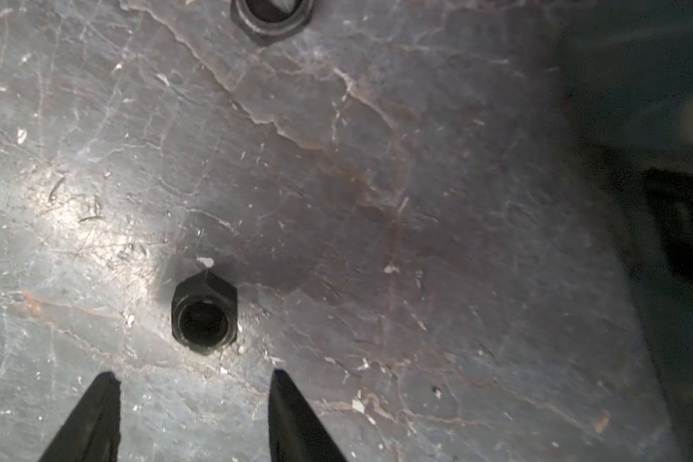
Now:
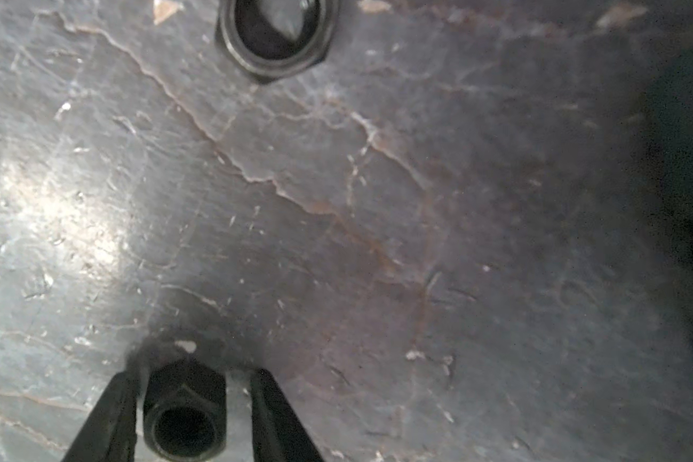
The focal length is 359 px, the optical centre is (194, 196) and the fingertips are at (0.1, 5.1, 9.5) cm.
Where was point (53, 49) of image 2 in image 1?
[111, 23]
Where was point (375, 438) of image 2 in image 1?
[362, 345]
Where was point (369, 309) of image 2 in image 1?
[352, 229]
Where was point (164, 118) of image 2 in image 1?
[192, 75]
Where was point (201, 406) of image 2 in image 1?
[218, 301]
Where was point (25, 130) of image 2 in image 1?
[88, 85]
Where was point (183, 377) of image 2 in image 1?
[203, 279]
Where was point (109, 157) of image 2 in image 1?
[149, 106]
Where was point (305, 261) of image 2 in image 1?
[300, 189]
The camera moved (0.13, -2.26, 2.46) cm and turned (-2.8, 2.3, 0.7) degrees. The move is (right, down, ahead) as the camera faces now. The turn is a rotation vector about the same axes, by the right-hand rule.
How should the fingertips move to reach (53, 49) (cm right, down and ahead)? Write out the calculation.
In image 1: (111, 23)
Lens distortion: small, but non-square pixels can throw off triangulation
Depth ≈ 7.8 cm
Right of the camera ≈ -3.0 cm
Down from the camera ≈ -3.0 cm
Offset = (right, down, depth) - fingertips = (-3.0, -3.0, 7.8) - (0.1, 5.1, 9.5) = (-3.1, -8.1, -1.7) cm
Between the fingers? no
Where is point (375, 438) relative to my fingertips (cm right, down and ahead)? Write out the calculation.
In image 1: (362, 345)
Lens distortion: small
Corrected for the turn = (362, 345) rotated by (2.8, -2.3, -0.7) degrees = (343, 321)
Parallax in y = 321 - 438 = -117 px
Pixels from centre = 321 - 196 = 125 px
Depth = (focal length × move down - pixels from centre × move ahead) / parallax = (359 × (-2.26) - 125 × 2.46) / (-117) = (-811.34 - 307.5) / (-117) = -1118.84 / (-117) = 9.6 cm
Right of the camera ≈ 4.9 cm
Down from the camera ≈ 6.0 cm
Offset = (right, down, depth) - fingertips = (4.9, 6.0, 9.6) - (0.1, 5.1, 9.5) = (4.8, 0.9, 0.1) cm
Between the fingers? maybe
